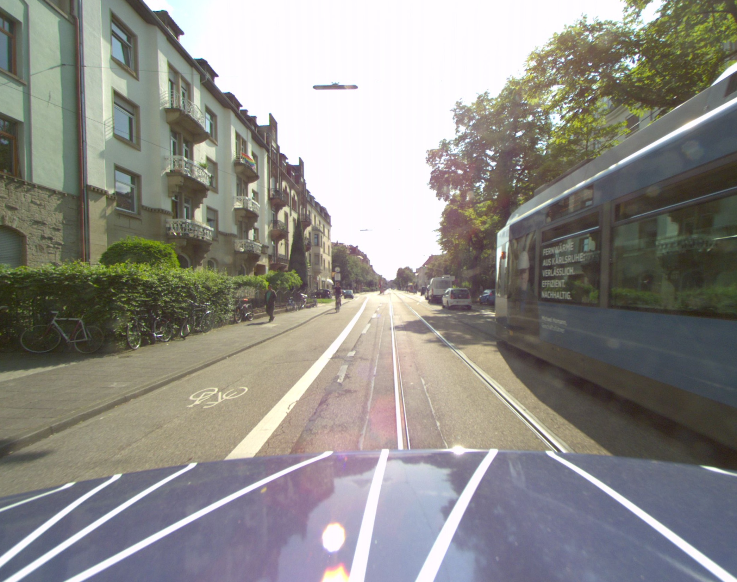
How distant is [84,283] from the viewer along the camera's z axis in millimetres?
7981

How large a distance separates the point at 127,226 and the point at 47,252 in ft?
13.4

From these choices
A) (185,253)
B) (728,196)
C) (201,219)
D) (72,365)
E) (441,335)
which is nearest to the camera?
(728,196)

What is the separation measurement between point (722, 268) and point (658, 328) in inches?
88.9

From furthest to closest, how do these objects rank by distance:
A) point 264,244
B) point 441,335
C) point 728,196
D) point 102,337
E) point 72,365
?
1. point 264,244
2. point 441,335
3. point 102,337
4. point 72,365
5. point 728,196

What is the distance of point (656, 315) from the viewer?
3.19 metres

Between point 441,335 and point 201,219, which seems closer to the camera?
point 441,335

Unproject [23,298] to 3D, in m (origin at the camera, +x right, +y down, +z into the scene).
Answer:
(-8.07, 0.17, 8.00)

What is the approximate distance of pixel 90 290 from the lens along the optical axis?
782 centimetres

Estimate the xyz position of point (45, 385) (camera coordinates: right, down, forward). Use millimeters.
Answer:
(-5603, 1639, 5930)

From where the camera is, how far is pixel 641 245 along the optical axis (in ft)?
10.4

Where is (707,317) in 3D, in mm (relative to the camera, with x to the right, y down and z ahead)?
(3558, 275, 3164)

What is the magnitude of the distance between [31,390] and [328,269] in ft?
197

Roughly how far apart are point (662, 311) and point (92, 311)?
10622 millimetres

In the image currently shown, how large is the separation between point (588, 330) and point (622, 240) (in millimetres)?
1201

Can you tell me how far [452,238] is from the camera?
3787cm

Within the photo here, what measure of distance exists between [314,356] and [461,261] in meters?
39.1

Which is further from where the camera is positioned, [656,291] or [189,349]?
[189,349]

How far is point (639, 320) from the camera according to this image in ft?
10.5

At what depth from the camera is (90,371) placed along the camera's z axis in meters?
6.83

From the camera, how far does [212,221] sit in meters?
24.1

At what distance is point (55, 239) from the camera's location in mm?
12680

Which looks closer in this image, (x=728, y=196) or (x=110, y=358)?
(x=728, y=196)
